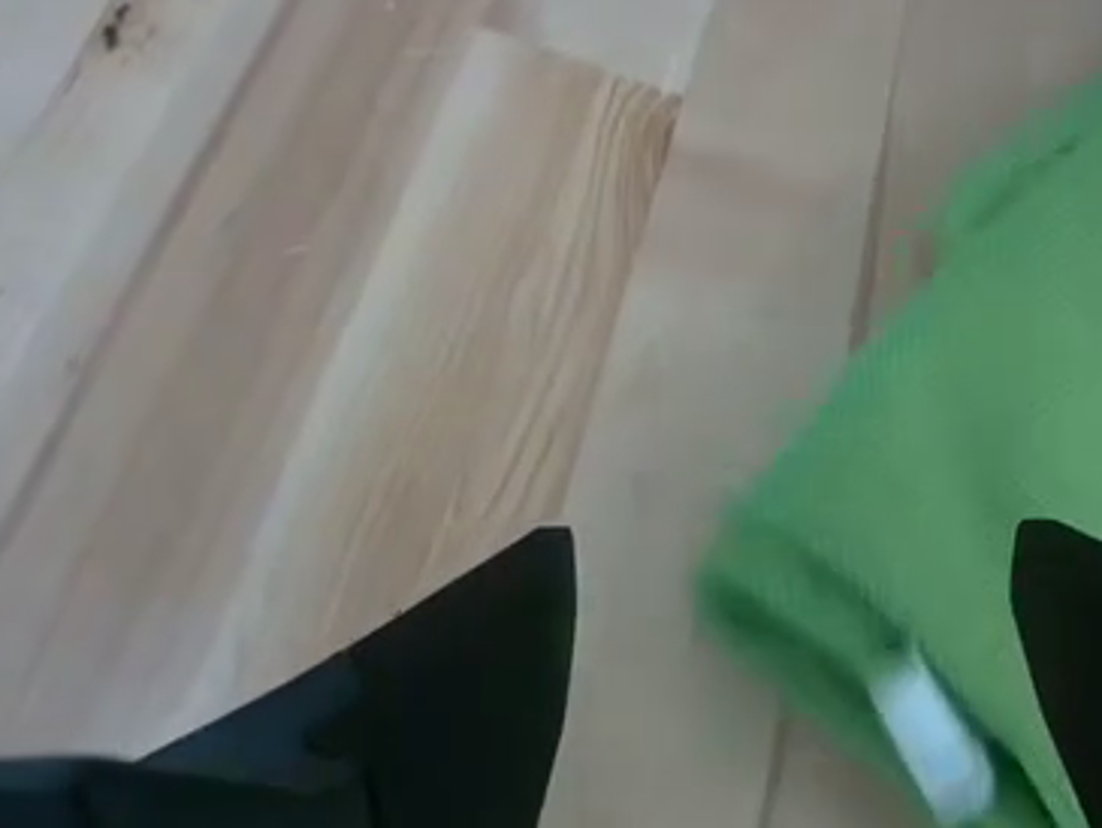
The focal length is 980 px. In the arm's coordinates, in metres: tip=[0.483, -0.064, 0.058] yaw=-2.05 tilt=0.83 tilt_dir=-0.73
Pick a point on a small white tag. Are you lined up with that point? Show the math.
Small white tag: pixel (943, 753)
Spot straight below the gripper: (675, 658)
Gap right in the picture ≈ 0.039 m
Gap up in the picture ≈ -0.015 m
Picture right, in the arm's axes = (cos(yaw), sin(yaw)) = (cos(-2.05), sin(-2.05)) = (-0.461, -0.887)
Picture up, in the arm's axes = (-sin(yaw), cos(yaw)) = (0.887, -0.461)
Move = gap right · picture right + gap up · picture up = 0.039 · (-0.461, -0.887) + (-0.015) · (0.887, -0.461) = (-0.031, -0.028) m
Target = tip + move = (0.483, -0.064) + (-0.031, -0.028) = (0.452, -0.092) m
Distance to move = √((-0.031)² + (-0.028)²) = 0.042 m
Lined up (within 0.02 m)? 0.042 ≥ 0.02, so no
